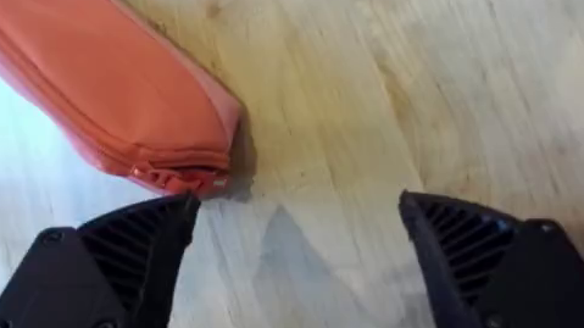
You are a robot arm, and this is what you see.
- camera depth of the bag at x=84, y=59 (millimetres): 240
- camera depth of the spot at pixel x=168, y=133 (millimetres): 233
- camera depth of the spot at pixel x=410, y=137 (millimetres): 236
- camera depth of the spot at pixel x=166, y=161 (millimetres): 230
- camera depth of the spot at pixel x=363, y=233 (millimetres): 244
- camera depth of the spot at pixel x=462, y=188 (millimetres): 223
- closer: the spot at pixel x=156, y=123 or the spot at pixel x=285, y=74: spot at pixel x=156, y=123
- the spot at pixel x=156, y=123 to the bag at x=84, y=59 straight line (millimetres): 54
